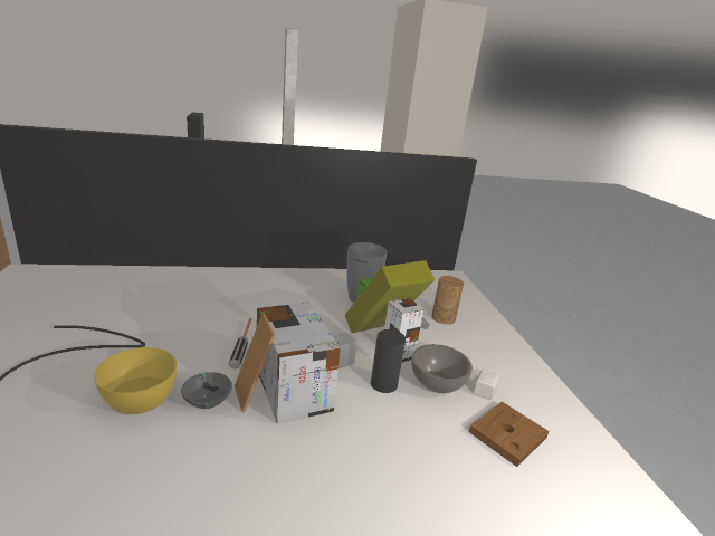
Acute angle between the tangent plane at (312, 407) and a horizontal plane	90 deg
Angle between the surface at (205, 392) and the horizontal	2 deg
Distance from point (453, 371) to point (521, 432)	0.15m
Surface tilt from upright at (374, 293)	0 deg
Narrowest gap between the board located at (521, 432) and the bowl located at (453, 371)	0.05m
